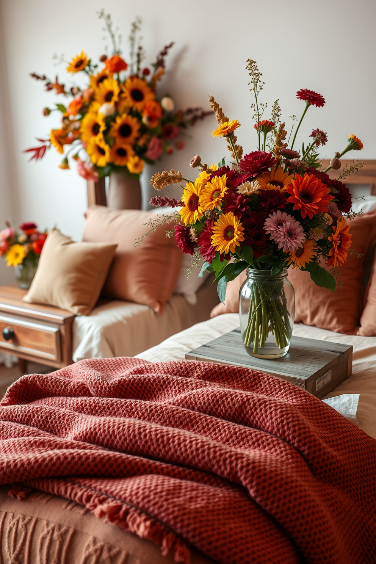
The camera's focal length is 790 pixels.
- direct distance the glass mason jar vase seen at column 266, row 313–the flower bouquet in jar seen at column 265, row 218: 0.23 metres
- estimated depth of the glass mason jar vase seen at column 266, row 313: 1.76 metres
- the flower bouquet in jar seen at column 265, row 218 distance to camera: 1.66 metres
- the terracotta pillow seen at column 132, row 261 depth (from camera): 2.63 metres
- depth at the beige pillow seen at column 70, row 274: 2.57 metres
